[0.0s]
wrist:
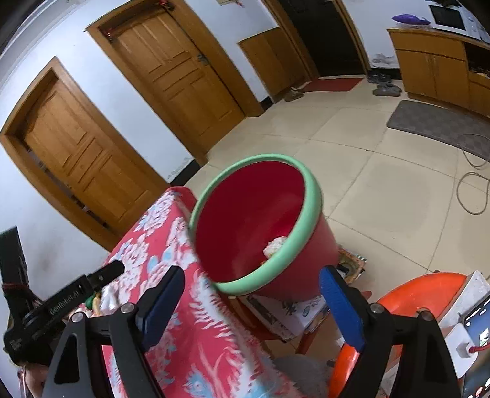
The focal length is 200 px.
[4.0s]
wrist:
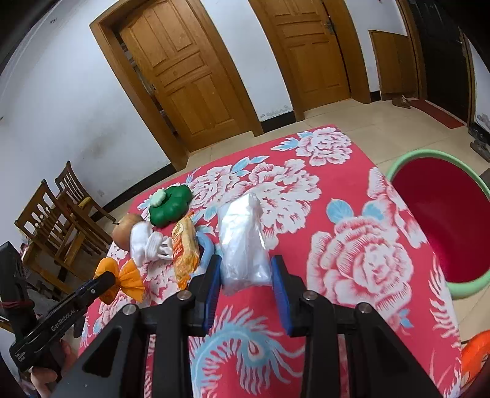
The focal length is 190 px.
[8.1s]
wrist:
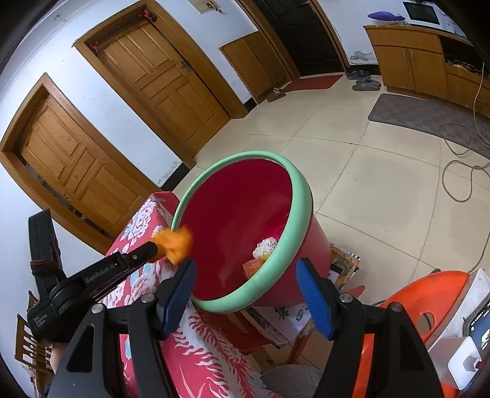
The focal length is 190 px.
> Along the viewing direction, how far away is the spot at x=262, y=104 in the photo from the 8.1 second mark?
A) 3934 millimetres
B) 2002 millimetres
B
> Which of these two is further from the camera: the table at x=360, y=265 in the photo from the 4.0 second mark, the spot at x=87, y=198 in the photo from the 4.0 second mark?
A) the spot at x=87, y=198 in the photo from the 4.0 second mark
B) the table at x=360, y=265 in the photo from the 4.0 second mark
A
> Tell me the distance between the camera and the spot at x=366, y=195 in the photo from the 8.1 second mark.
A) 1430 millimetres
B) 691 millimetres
B
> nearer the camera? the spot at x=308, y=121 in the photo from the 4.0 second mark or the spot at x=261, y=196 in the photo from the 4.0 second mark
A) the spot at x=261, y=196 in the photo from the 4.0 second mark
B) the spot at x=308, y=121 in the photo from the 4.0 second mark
A
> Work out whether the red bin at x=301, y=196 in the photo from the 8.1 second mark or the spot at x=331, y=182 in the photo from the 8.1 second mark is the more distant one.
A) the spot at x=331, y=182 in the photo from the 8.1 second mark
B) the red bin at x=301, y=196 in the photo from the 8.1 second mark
A
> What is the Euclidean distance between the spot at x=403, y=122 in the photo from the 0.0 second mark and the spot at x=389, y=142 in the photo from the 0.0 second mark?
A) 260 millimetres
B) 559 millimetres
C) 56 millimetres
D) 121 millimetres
A
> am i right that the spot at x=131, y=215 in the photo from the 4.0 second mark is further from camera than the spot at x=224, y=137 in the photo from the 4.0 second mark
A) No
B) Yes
A
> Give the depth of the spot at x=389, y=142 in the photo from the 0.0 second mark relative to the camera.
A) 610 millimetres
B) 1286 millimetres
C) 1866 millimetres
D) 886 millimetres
D
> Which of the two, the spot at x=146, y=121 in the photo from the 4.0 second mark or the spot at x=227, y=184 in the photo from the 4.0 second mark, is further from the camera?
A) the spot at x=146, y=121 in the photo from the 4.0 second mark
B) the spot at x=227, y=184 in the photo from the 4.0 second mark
A
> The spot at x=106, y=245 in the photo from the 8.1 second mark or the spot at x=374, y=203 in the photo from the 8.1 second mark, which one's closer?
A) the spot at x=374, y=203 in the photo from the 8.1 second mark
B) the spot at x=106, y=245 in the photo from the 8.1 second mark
A
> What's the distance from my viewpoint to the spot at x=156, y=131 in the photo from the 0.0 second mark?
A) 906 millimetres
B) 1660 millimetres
B
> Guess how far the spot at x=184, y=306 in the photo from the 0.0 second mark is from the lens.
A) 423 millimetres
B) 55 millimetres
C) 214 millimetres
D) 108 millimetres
C
